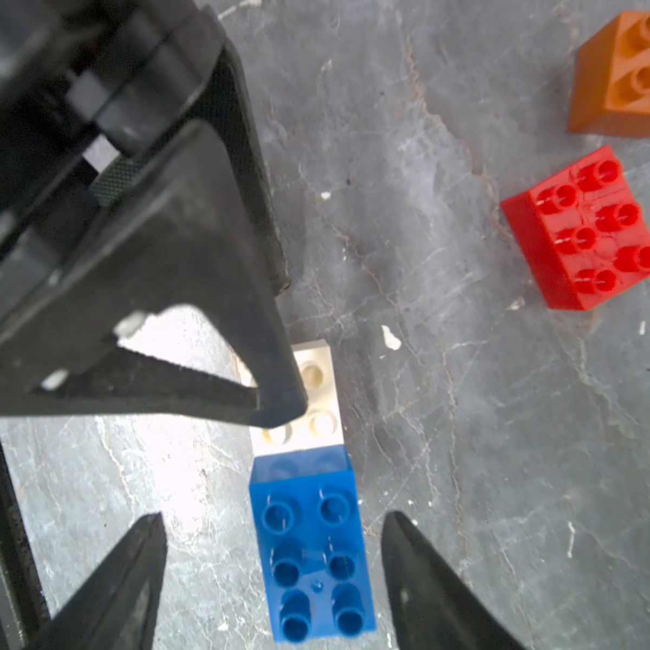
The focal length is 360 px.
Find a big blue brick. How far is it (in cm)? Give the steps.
Position in the image: (301, 483)
Edge pixels: (260, 553), (363, 538)
Size in pixels = √((363 − 260)² + (553 − 538)²) = 104 px
True size ≈ 3.1 cm
Depth = focal length × true size ÷ size in pixels = 360 × 3.1 ÷ 104 = 10.7 cm
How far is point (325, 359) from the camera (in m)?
0.124
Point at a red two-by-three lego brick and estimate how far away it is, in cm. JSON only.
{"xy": [579, 226], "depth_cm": 13.1}
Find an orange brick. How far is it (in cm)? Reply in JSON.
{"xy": [641, 71], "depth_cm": 12.7}
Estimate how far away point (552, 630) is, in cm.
16.5
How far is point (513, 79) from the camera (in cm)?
14.9
